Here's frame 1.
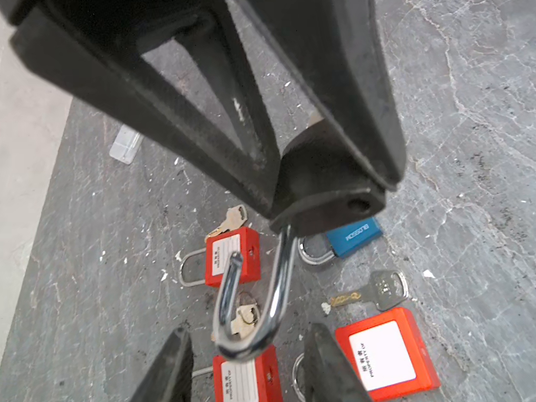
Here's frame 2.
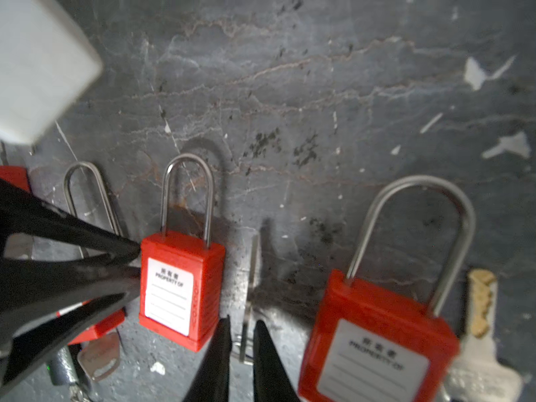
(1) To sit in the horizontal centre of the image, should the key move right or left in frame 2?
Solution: left
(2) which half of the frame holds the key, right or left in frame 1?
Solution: right
